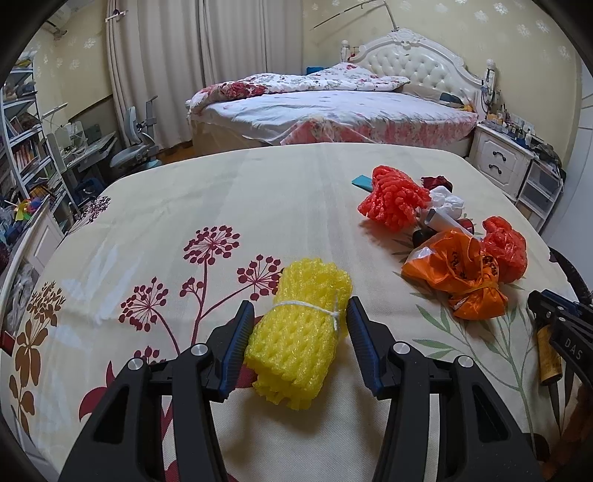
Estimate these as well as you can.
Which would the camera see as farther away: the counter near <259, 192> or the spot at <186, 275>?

the counter near <259, 192>

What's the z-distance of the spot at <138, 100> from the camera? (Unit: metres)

1.574 metres

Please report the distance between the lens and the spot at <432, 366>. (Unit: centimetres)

6.6 centimetres

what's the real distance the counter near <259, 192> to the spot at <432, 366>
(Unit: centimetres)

24.7 centimetres

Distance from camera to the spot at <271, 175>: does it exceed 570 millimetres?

no

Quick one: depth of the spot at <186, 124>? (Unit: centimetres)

213.9 centimetres

